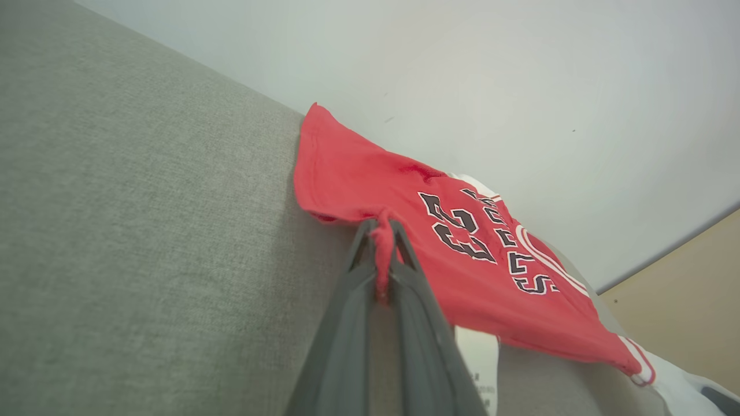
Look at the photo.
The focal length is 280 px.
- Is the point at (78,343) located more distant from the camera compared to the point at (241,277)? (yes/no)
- no
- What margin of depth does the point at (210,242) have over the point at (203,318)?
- 0.023 m
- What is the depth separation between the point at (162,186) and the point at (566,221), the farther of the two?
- 0.674 m
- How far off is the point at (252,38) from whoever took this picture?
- 0.406 m
